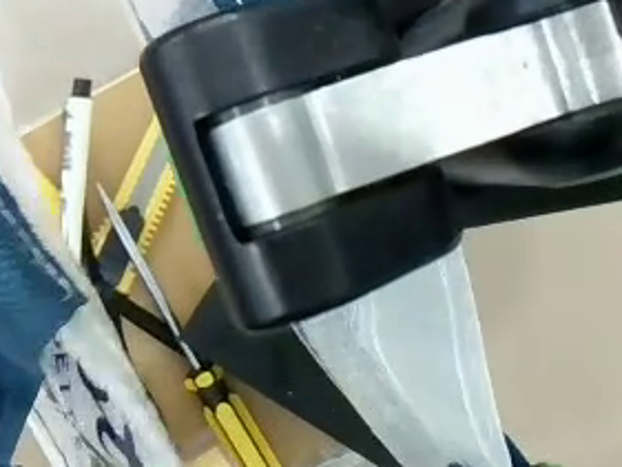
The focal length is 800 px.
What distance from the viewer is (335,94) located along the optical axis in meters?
0.066

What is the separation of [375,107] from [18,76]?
1.144ft

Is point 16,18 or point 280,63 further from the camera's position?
point 16,18

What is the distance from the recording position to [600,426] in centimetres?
46.3

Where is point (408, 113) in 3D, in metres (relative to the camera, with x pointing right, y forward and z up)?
(0.008, 0.067, 0.010)

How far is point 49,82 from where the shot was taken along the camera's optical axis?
38.0cm

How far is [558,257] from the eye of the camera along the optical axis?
457 mm

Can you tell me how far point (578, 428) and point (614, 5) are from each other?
440 mm

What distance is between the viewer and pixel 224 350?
14.21 inches

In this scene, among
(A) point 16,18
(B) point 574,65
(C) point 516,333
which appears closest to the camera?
(B) point 574,65

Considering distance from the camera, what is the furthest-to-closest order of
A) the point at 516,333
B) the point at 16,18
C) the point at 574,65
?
the point at 516,333
the point at 16,18
the point at 574,65

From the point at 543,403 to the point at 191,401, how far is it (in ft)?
0.694

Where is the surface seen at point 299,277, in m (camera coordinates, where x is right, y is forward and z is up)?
(-0.001, 0.067, -0.004)

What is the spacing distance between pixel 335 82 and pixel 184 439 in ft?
1.085

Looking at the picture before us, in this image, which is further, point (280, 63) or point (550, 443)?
point (550, 443)

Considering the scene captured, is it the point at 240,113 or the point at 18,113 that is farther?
the point at 18,113

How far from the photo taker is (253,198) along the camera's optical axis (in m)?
0.066

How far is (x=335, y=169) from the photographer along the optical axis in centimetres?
6.6

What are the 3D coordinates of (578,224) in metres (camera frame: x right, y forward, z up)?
(0.159, 0.462, 0.007)

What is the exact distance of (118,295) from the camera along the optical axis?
0.372 metres

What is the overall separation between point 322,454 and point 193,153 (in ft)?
1.152

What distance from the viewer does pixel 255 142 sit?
0.065 meters

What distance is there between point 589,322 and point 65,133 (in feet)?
1.038
